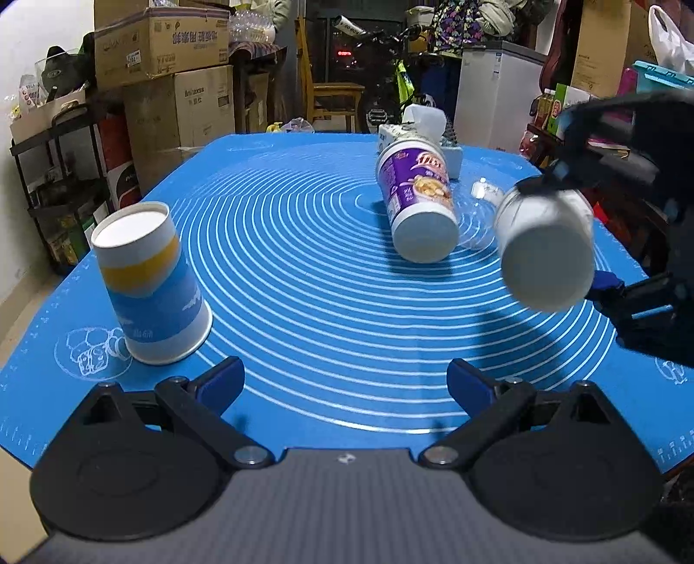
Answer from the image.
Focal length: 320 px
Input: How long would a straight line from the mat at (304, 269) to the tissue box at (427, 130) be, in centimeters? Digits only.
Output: 29.9
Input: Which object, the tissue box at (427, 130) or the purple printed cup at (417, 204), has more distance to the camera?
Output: tissue box
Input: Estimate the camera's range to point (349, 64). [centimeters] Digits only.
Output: 247.3
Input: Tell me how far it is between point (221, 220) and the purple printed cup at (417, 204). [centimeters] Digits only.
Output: 19.7
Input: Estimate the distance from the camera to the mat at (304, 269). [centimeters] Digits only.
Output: 25.3
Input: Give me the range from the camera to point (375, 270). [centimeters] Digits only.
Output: 25.7
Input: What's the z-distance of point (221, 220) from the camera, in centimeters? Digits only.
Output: 31.3
